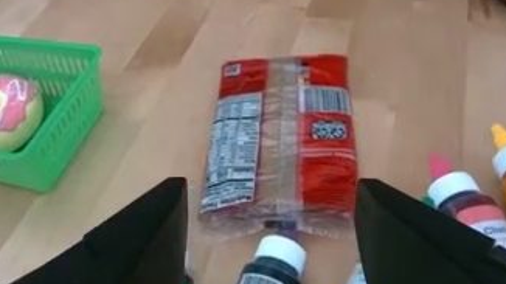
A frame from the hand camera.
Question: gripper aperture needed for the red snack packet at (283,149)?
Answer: ~9.9 centimetres

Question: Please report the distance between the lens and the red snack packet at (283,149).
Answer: ~34.5 centimetres

